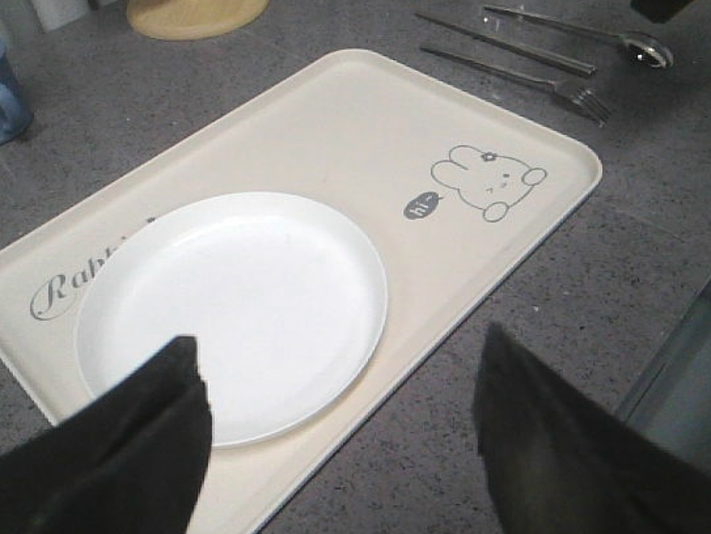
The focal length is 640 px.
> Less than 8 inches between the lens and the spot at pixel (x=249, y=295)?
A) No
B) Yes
A
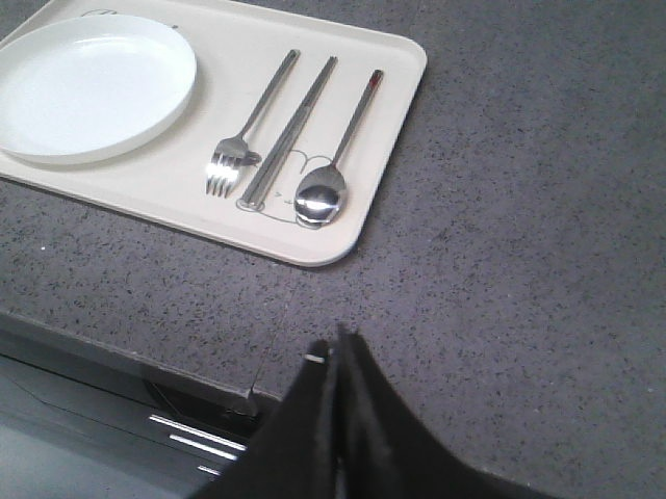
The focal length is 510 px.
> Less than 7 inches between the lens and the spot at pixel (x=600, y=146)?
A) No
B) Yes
A
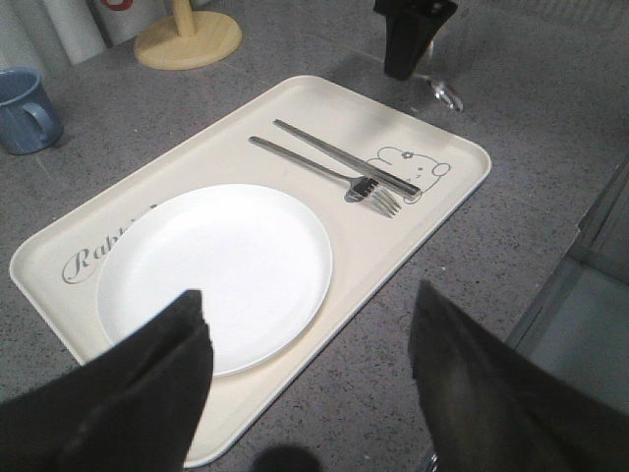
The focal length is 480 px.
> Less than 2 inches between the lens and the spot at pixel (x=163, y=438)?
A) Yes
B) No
B
